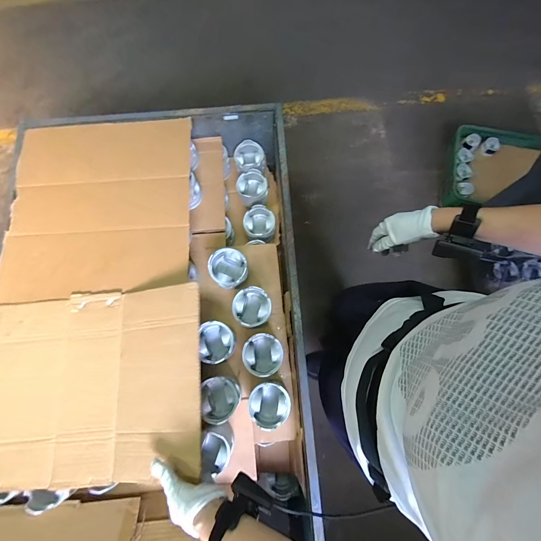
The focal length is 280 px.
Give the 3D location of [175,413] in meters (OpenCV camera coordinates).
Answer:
(-0.184, 0.276, 0.536)

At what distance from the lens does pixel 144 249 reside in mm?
682

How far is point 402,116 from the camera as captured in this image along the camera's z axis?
1.537 m

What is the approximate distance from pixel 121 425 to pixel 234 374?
0.255 m

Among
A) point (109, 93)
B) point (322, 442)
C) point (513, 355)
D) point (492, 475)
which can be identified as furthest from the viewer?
point (109, 93)

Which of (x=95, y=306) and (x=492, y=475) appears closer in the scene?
(x=492, y=475)

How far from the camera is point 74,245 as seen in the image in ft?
2.232

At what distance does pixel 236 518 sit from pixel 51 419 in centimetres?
45.0

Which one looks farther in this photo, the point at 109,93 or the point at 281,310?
the point at 109,93

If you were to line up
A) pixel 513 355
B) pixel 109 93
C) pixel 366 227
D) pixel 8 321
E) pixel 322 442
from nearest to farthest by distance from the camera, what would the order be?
pixel 513 355, pixel 8 321, pixel 322 442, pixel 366 227, pixel 109 93

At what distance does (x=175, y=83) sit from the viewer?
2.110 m

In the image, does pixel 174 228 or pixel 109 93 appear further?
pixel 109 93

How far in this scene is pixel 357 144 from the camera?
4.945ft

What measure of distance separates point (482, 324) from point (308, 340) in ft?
3.476

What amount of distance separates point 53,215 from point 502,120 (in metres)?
2.128

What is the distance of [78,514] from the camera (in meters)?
0.562

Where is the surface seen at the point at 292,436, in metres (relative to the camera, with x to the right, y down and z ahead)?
(0.050, 0.391, 0.655)

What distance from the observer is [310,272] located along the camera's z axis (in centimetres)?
135.9

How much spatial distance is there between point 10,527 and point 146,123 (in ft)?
3.080

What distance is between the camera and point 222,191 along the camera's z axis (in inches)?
33.80

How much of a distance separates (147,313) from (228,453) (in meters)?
0.343

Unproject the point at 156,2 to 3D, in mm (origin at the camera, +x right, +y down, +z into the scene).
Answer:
(-688, -1613, 1693)

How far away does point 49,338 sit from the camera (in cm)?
62.1
